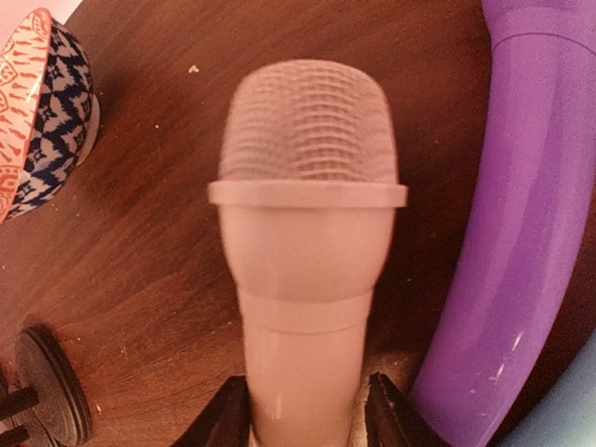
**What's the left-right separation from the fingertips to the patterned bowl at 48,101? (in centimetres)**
left by 10.4 centimetres

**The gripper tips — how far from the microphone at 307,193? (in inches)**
2.6 inches

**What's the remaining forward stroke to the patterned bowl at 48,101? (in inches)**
1.6 inches

